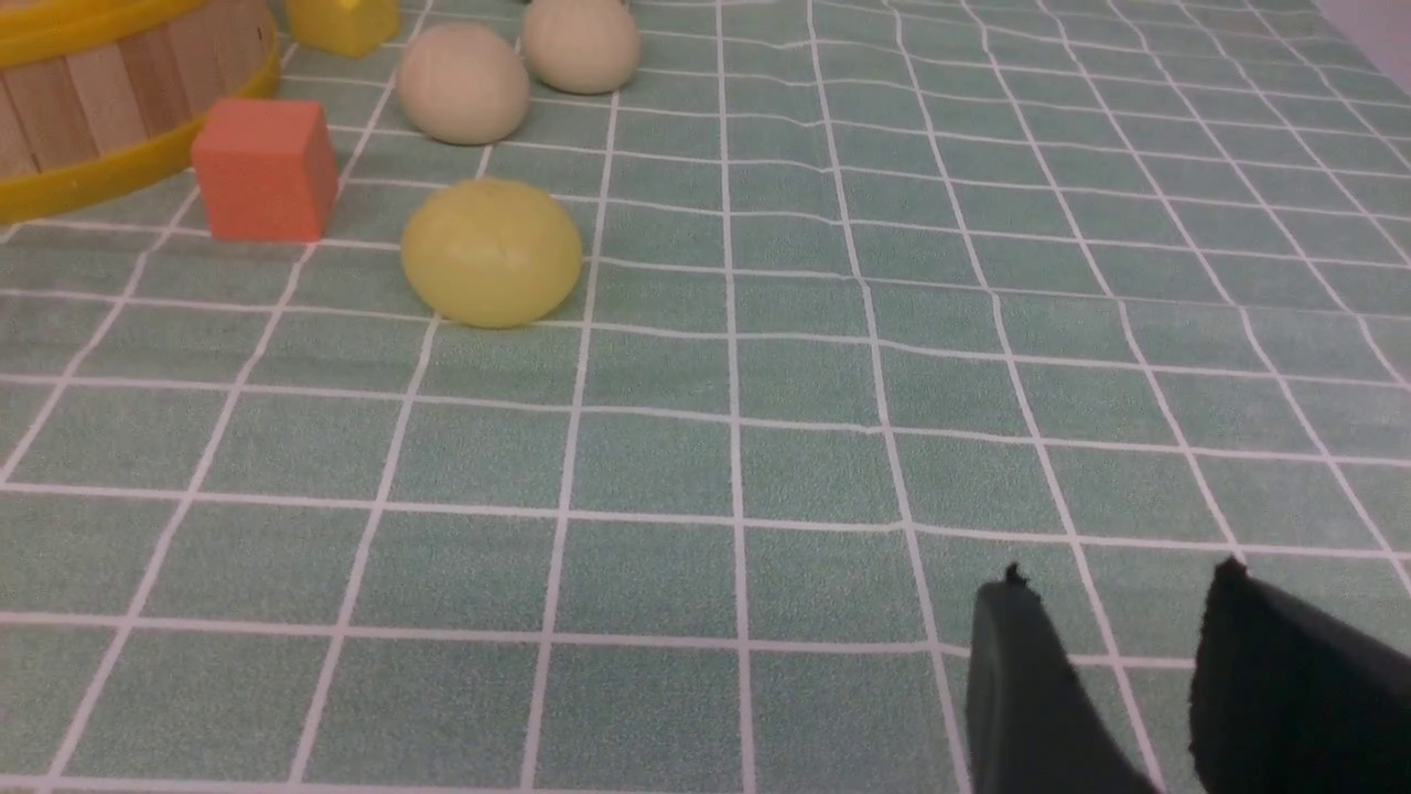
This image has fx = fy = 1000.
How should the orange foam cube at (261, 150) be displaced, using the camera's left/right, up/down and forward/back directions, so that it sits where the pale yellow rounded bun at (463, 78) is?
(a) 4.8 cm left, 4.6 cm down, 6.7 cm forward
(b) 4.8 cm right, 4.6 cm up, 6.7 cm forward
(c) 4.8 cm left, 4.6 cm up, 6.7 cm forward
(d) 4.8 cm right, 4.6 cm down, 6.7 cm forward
b
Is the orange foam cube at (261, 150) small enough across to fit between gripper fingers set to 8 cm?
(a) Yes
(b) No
a
